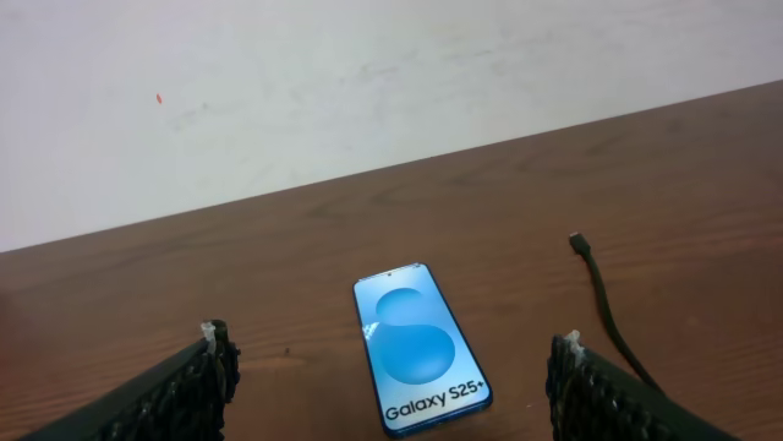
Sideways and up-down adjustment to point the claw at the phone seen at <431, 384> in meters? Roughly is fine.
Answer: Correction is 0.03 m to the right and 0.15 m down.
